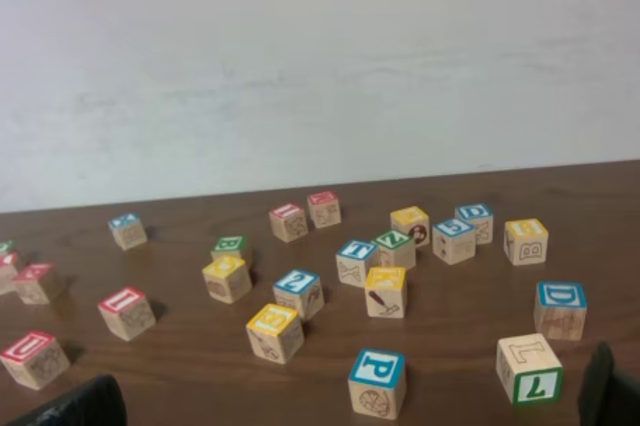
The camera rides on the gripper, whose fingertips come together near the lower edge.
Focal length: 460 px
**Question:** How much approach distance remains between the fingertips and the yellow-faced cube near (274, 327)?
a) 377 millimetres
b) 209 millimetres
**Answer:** b

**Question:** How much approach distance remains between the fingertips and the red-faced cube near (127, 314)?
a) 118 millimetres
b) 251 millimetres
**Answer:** b

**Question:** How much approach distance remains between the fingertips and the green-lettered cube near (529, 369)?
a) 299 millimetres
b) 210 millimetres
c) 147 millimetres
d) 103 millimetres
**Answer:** c

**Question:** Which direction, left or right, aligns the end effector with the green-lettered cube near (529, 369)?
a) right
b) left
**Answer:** a

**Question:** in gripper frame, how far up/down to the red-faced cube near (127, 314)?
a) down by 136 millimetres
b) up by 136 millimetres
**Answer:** a

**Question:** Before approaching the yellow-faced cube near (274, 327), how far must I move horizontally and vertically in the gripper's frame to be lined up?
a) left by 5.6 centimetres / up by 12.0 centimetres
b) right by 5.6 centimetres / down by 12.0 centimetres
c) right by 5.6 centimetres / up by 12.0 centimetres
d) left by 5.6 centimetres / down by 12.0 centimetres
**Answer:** d

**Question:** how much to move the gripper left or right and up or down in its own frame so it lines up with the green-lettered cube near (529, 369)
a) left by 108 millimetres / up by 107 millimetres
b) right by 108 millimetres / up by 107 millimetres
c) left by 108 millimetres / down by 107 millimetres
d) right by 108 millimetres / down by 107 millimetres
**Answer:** d

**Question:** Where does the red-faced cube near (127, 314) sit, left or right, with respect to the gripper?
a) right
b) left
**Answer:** b

